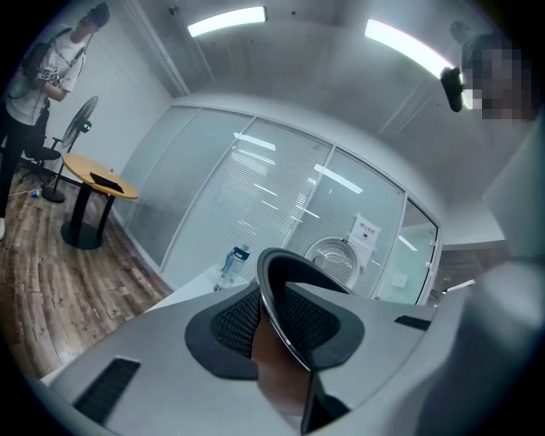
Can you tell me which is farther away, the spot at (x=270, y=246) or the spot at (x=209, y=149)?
the spot at (x=209, y=149)

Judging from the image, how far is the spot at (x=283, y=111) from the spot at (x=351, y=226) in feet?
5.6 ft

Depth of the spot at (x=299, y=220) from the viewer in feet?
4.0 ft

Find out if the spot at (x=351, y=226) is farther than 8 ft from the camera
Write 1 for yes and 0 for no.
0

